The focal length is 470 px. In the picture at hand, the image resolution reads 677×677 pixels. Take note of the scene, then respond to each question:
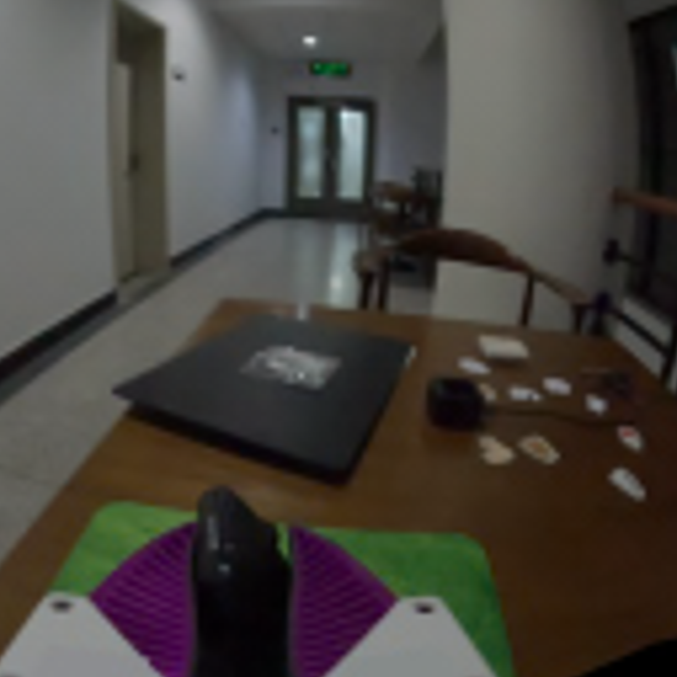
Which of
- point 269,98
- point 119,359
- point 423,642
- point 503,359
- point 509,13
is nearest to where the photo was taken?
point 423,642

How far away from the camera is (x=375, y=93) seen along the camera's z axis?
6067mm

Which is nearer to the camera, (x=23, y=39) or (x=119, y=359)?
(x=23, y=39)

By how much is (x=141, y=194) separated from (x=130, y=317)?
1.14 meters

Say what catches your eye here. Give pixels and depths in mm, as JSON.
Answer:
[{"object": "green flat mat", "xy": [429, 573], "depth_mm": 257}, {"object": "closed black laptop", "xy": [295, 386], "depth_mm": 450}, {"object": "brown wooden table", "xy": [151, 455], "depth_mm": 337}, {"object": "black mouse", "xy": [242, 631], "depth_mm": 111}]

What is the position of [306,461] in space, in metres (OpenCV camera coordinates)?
(-0.022, 0.091, 0.339)

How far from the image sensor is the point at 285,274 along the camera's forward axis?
392.1cm

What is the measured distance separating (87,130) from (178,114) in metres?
1.39

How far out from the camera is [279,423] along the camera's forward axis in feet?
1.25

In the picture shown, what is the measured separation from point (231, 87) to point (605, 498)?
17.541 feet

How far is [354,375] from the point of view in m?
0.49

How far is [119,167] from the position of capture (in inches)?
114.26

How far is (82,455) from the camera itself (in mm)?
1428

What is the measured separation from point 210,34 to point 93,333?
320.7 centimetres

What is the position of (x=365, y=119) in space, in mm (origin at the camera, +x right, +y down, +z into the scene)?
(507, -3133, 6235)

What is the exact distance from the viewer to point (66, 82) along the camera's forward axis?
1.84 m

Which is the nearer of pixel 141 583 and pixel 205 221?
pixel 141 583

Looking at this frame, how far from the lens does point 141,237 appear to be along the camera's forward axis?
133.21 inches
